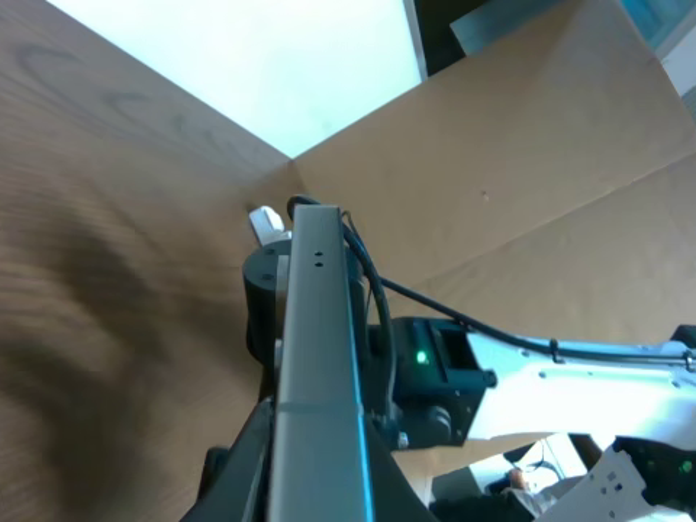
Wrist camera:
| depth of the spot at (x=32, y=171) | 341 millimetres |
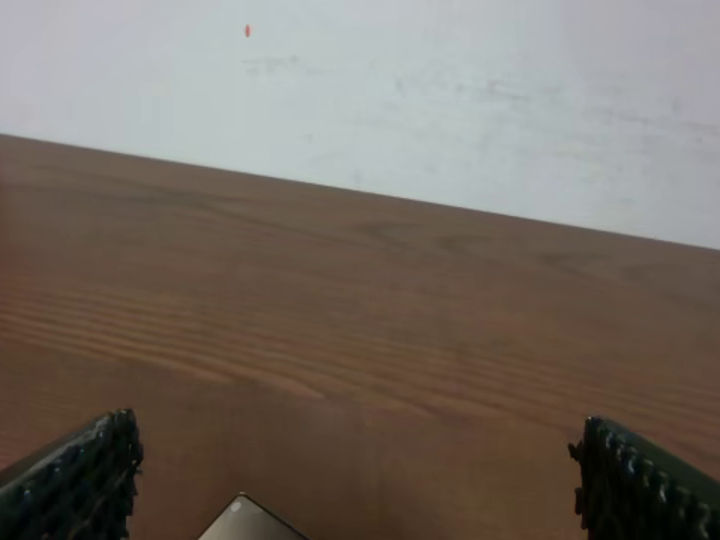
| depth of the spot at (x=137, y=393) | 303 millimetres |
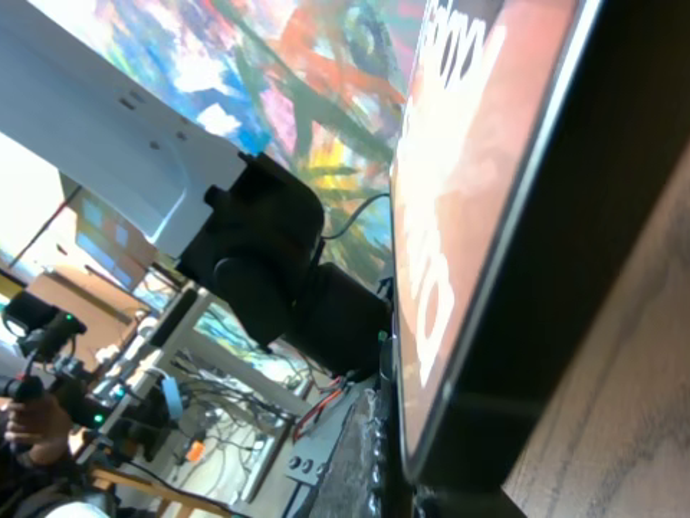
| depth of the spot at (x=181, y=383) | 1273 millimetres |
